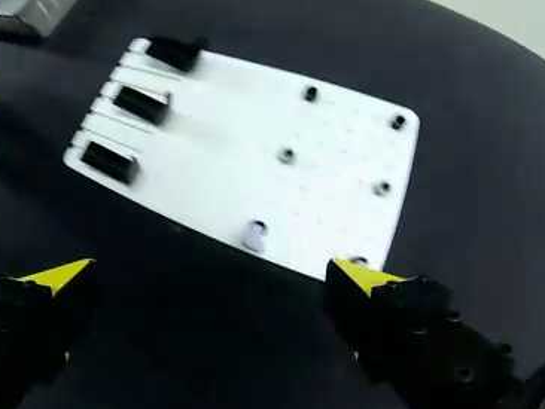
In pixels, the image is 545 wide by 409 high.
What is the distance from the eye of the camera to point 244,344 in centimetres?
22.6

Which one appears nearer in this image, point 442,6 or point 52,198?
point 52,198

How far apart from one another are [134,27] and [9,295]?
34.4cm

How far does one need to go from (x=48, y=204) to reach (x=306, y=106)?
262mm

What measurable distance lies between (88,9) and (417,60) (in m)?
0.42

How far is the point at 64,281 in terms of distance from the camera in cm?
8.0

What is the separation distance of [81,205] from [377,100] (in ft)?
0.93

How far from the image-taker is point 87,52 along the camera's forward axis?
0.29 meters

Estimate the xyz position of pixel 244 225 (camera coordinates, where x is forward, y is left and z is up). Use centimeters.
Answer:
(24.0, 2.1, -1.6)

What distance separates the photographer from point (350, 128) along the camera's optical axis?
25.3cm

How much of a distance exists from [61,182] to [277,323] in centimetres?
23.7

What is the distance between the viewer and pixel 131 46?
0.28 metres

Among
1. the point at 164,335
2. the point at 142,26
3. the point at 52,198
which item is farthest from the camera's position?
the point at 142,26

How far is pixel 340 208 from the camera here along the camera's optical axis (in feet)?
0.79

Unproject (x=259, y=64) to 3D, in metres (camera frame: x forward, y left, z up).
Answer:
(0.275, 0.009, 0.130)

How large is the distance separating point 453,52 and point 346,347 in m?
0.30

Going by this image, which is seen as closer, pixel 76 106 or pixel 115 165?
pixel 115 165

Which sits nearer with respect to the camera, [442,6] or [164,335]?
[164,335]

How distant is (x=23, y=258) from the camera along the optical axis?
0.24m

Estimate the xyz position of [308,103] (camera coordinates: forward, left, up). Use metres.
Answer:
(0.259, -0.033, 0.085)

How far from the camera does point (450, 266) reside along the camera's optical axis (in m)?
0.23

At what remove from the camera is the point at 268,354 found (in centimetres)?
22.4

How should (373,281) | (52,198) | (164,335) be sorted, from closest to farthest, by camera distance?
(373,281) < (164,335) < (52,198)
